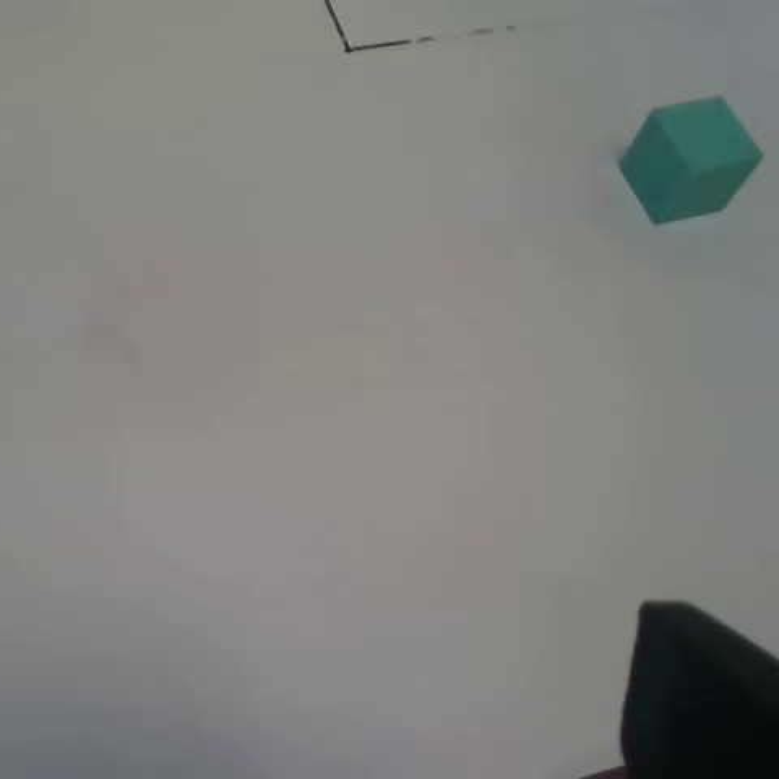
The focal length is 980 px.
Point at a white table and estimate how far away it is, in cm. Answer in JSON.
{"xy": [229, 325], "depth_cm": 42.2}
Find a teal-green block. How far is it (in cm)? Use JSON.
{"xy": [690, 158], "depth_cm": 44.5}
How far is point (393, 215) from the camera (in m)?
0.459
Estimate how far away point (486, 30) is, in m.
0.524
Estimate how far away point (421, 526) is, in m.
0.384
